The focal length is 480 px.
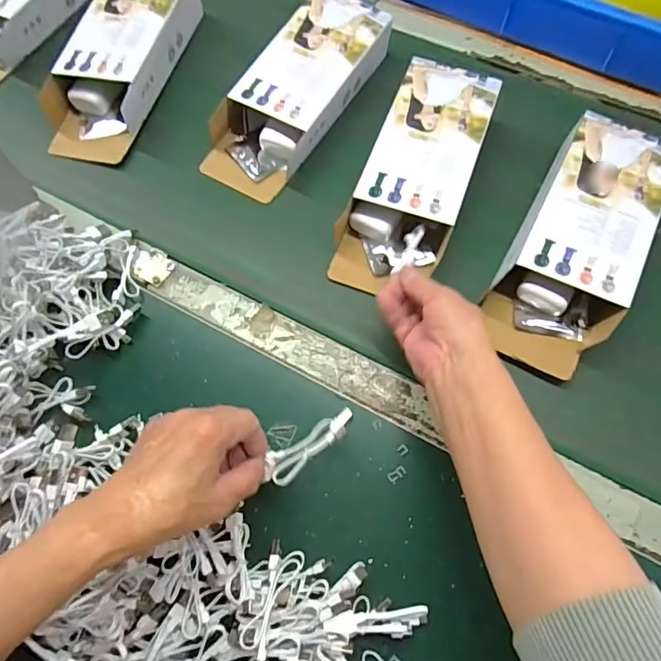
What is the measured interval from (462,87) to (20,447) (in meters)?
0.51

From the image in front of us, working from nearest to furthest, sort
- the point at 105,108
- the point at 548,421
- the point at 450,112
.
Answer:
1. the point at 548,421
2. the point at 450,112
3. the point at 105,108

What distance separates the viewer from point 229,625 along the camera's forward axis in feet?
1.15

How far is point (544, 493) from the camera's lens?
27.6 centimetres

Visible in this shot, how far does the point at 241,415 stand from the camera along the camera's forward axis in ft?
1.10

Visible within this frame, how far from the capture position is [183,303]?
46.6cm

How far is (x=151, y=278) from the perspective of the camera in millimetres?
474

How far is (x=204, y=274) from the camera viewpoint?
0.48 metres

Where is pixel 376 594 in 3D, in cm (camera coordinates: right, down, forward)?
(3.4, 19.9, 36.3)

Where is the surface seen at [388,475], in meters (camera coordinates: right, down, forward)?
(0.047, 0.119, 0.396)

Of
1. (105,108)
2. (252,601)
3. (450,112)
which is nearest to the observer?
(252,601)

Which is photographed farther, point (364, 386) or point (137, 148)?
point (137, 148)

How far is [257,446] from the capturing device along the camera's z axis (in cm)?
35.9

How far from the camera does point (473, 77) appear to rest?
0.50m

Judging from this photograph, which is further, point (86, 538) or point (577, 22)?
point (577, 22)

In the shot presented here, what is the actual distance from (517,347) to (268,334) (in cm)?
22.6

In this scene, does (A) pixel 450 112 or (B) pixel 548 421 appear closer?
(B) pixel 548 421

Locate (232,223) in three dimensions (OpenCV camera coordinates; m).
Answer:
(-0.128, -0.140, 0.632)

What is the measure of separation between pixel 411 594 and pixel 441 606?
22 millimetres

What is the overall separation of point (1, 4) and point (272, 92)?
13.87 inches

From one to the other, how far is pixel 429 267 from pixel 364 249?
0.221 ft

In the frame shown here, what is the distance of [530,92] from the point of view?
565 millimetres

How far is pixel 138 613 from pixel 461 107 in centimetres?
52.4
